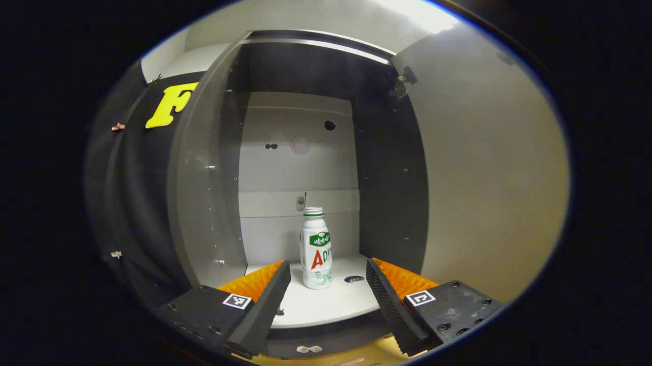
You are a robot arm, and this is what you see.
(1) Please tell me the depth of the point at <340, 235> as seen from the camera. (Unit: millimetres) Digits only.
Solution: 487
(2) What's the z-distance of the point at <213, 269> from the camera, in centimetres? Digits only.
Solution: 16
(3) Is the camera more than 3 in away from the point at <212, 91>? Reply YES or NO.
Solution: YES
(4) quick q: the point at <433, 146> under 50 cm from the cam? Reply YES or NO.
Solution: YES
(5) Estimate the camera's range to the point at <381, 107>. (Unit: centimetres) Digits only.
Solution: 37
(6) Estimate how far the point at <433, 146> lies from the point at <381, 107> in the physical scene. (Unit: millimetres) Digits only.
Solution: 217
